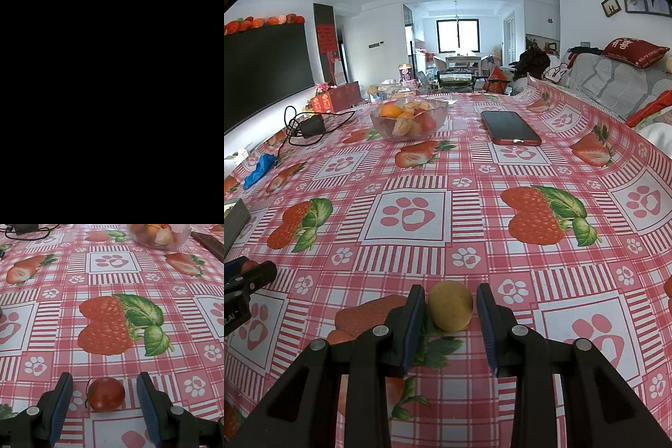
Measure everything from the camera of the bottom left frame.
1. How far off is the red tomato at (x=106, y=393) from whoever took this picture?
4.1 in
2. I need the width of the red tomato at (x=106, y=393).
1.0 in
